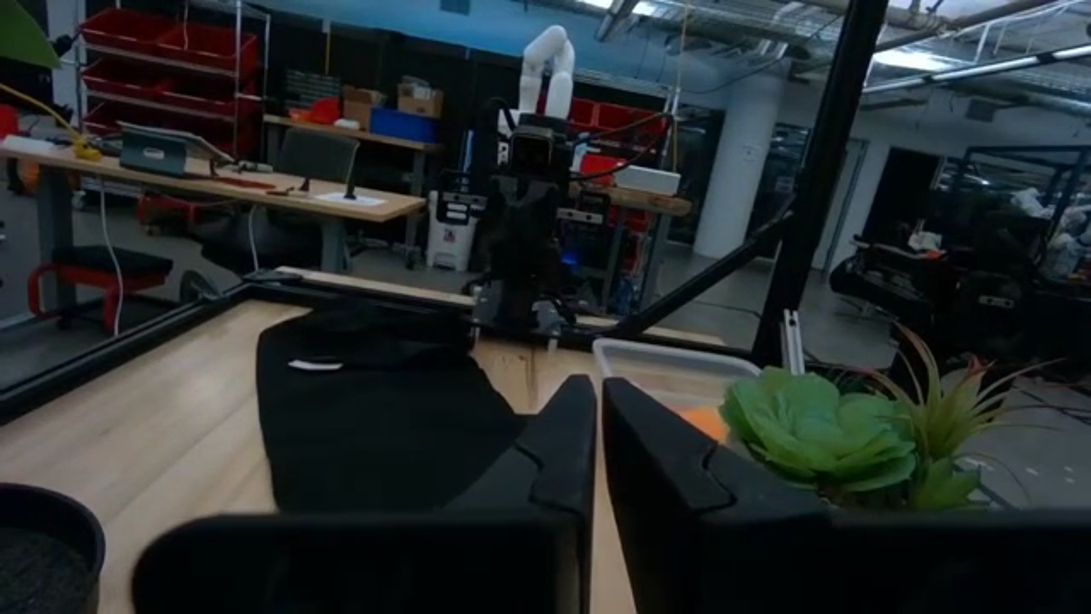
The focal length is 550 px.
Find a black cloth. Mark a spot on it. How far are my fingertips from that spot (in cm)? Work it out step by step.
Where the fingertips would meet: at (600, 408), depth ≈ 11.0 cm
Black cloth: at (387, 428), depth ≈ 48.1 cm
Forward = object depth − fingertip depth = 48.1 − 11.0 = 37.1 cm
Right of the fingertips ≈ -15.1 cm
Down from the fingertips ≈ 8.3 cm
Straight-line distance = √(forward² + right² + down²) = √(37.1² + (-15.1)² + 8.3²) = 40.9 cm
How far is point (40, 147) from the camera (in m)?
2.070
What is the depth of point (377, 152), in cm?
379.8
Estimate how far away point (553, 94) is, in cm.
236.6
